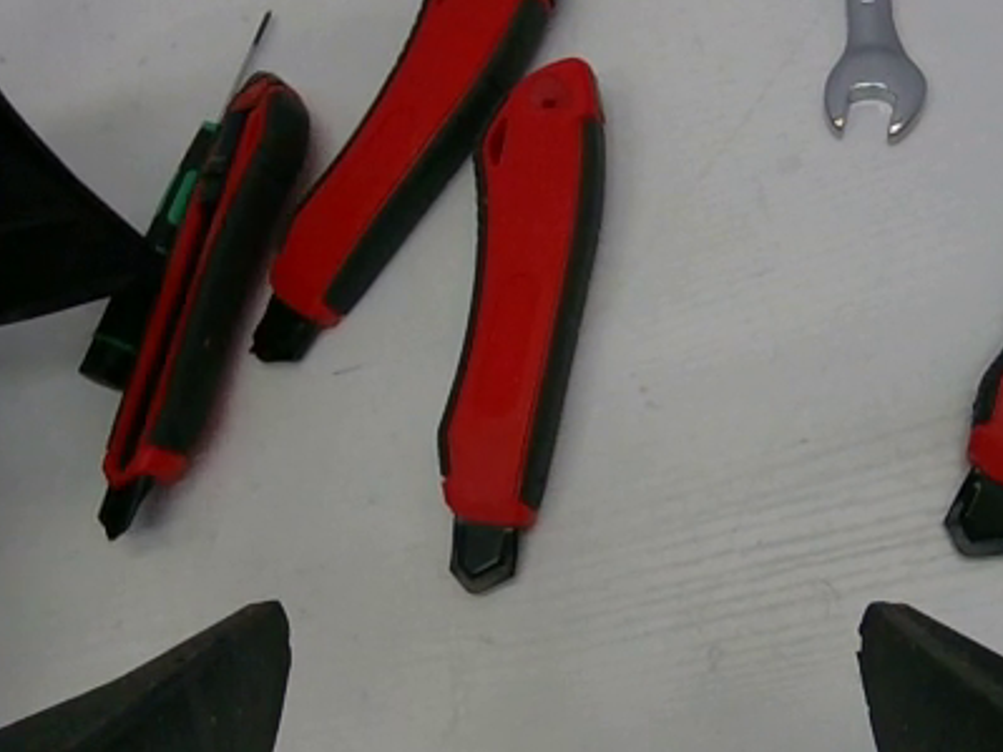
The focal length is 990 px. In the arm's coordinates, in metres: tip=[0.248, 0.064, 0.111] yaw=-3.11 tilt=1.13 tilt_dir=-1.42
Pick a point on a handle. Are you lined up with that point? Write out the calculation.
Handle: at (486, 8)
Where the gripper would land if lowered vertically: (691, 689)
Offset right in the image: about -0.051 m
Offset up in the image: about 0.208 m
Image right, in the arm's axes = (cos(yaw), sin(yaw)) = (cos(-3.11), sin(-3.11)) = (-1.000, -0.032)
Image up, in the arm's axes = (-sin(yaw), cos(yaw)) = (0.032, -1.000)
Move = offset right * image right + offset up * image up = -0.051 * (-1.000, -0.032) + 0.208 * (0.032, -1.000) = (0.058, -0.206) m
New position = tip + move = (0.248, 0.064) + (0.058, -0.206) = (0.306, -0.142) m
Distance to move = sqrt(0.058^2 + (-0.206)^2) = 0.214 m
Lined up (within 0.02 m)? 0.214 >= 0.02, so no
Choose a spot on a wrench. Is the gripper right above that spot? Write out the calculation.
Wrench: at (873, 71)
Where the gripper would land if lowered vertically: (691, 689)
Offset right in the image: about 0.063 m
Offset up in the image: about 0.176 m
Image right, in the arm's axes = (cos(yaw), sin(yaw)) = (cos(-3.11), sin(-3.11)) = (-1.000, -0.032)
Image up, in the arm's axes = (-sin(yaw), cos(yaw)) = (0.032, -1.000)
Move = offset right * image right + offset up * image up = 0.063 * (-1.000, -0.032) + 0.176 * (0.032, -1.000) = (-0.057, -0.178) m
New position = tip + move = (0.248, 0.064) + (-0.057, -0.178) = (0.191, -0.114) m
Distance to move = sqrt((-0.057)^2 + (-0.178)^2) = 0.187 m
Lined up (within 0.02 m)? 0.187 >= 0.02, so no
